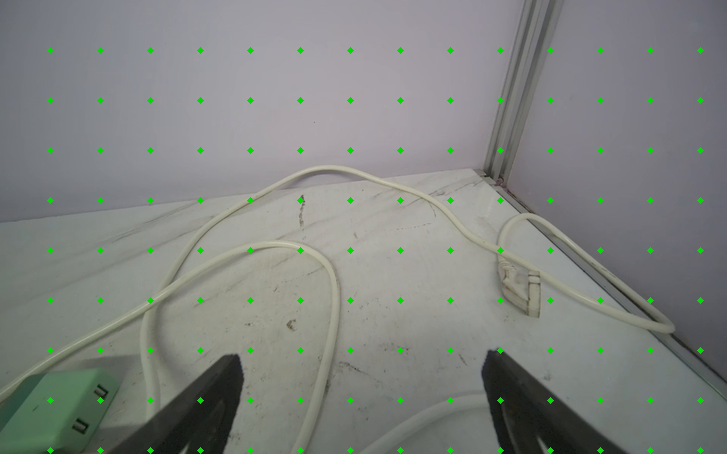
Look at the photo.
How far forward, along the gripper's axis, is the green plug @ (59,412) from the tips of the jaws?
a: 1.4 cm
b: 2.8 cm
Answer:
b
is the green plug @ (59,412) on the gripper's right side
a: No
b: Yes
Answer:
a
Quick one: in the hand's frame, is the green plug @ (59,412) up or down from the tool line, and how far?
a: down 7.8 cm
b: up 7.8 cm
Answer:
a
